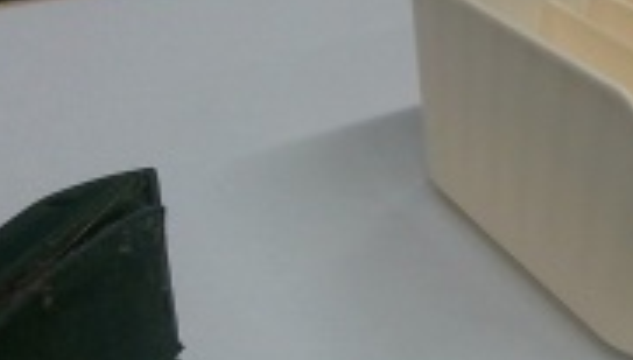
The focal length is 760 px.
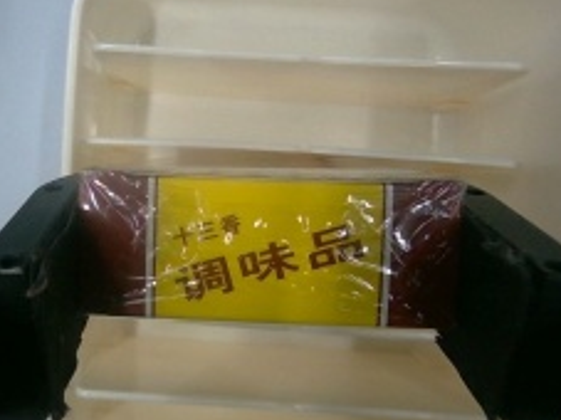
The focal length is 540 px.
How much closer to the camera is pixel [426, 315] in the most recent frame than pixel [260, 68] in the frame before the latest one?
300 mm
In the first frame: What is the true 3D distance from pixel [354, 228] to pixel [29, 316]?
214 mm
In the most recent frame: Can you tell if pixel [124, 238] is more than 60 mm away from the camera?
yes
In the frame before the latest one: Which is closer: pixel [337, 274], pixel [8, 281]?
pixel [8, 281]
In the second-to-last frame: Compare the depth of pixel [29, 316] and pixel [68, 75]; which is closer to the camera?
pixel [29, 316]
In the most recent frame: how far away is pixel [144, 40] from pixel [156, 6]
14 mm
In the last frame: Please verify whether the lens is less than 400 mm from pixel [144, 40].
yes
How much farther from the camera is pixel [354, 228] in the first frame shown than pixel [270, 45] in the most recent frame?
71 mm
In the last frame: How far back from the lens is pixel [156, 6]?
200 mm
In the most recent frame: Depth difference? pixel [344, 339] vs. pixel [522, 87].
59 mm
